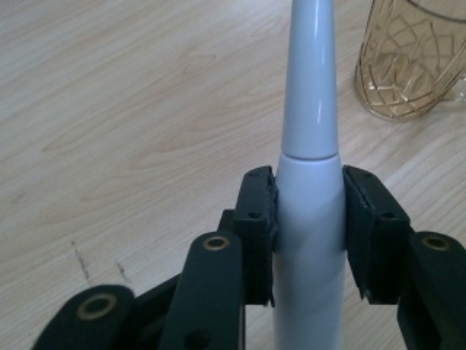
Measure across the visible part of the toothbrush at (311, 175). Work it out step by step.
Real span ≈ 1.8 cm
Edges: (277, 175), (342, 175)
Span in the image = 342 - 277 = 65 px
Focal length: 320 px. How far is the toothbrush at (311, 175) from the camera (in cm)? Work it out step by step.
Depth = focal length × real span / span in the image = 320 × 1.8 / 65 = 8.9 cm
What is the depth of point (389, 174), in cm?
23.5
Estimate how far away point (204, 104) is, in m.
0.259
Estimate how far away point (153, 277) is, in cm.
21.0
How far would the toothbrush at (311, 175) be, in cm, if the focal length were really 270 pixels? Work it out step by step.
Depth = focal length × real span / span in the image = 270 × 1.8 / 65 = 7.5 cm
